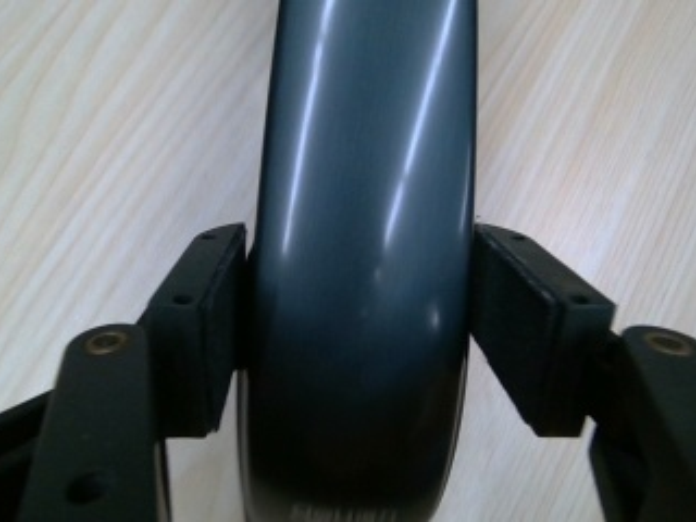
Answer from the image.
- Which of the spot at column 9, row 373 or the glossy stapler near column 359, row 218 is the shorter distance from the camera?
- The glossy stapler near column 359, row 218 is the nearer one.
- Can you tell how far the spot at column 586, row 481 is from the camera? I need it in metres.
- Maybe 0.145 m.
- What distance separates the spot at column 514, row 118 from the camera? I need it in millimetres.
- Maybe 172 mm.
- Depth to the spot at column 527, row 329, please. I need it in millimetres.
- I'd say 78 mm.
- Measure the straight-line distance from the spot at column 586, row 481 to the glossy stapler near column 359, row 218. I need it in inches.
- About 4.7 in, straight-line.
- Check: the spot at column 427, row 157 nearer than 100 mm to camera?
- Yes
